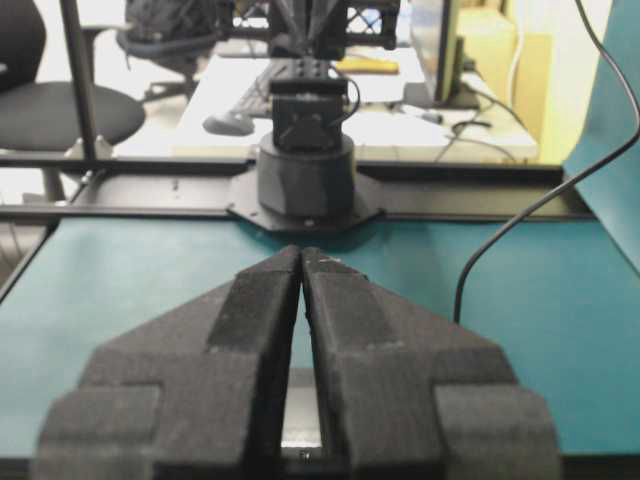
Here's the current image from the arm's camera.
What's the depth to pixel (376, 106)? A rough figure will do. Reply in plain English.
From the viewpoint of this photo, pixel (376, 106) is 1.17 metres away.

Please compute the straight-line distance between pixel (380, 166) and pixel (441, 261). A rough figure will do. Reply in plain English.
The distance separating pixel (380, 166) and pixel (441, 261) is roughly 0.21 metres.

I'm checking: pixel (380, 166) further than 0.4 metres from the camera?
yes

Estimate the camera's range to pixel (411, 109). A rough figure will do. Reply in plain English.
Pixel (411, 109) is at a depth of 1.16 metres.

